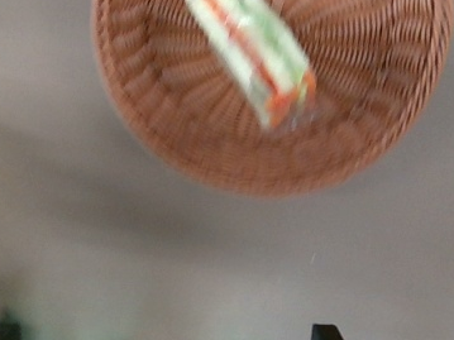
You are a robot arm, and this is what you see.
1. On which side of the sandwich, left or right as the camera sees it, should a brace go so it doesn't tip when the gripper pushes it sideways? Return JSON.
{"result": "right"}
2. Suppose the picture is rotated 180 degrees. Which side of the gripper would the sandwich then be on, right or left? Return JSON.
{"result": "left"}
